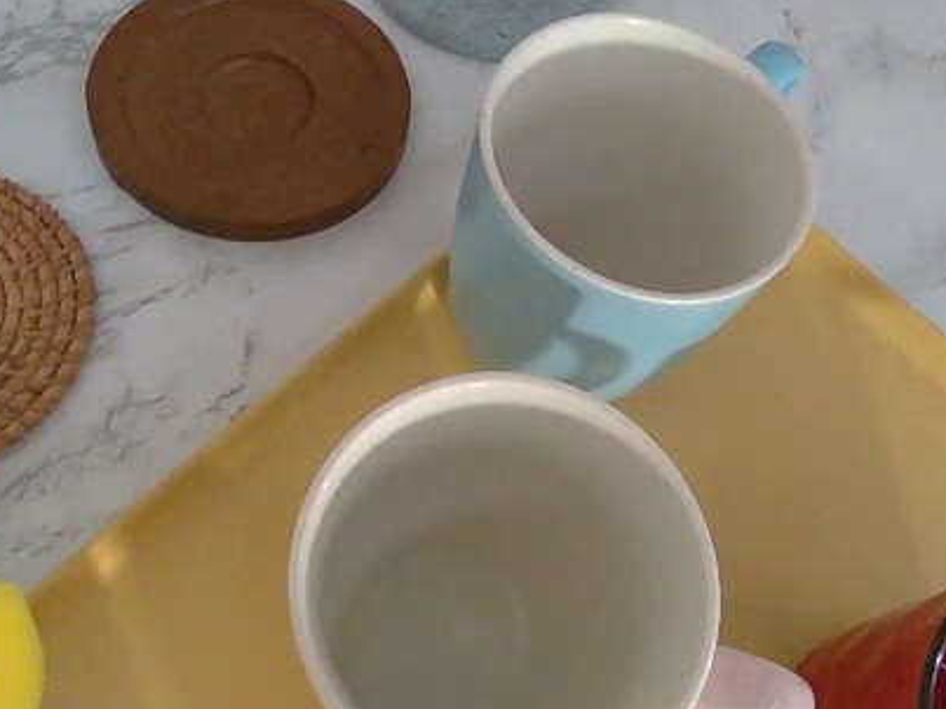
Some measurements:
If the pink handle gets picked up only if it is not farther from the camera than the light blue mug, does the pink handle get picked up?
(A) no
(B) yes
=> B
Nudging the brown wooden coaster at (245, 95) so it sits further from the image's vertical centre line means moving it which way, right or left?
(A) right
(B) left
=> B
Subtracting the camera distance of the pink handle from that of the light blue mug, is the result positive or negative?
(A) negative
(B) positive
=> B
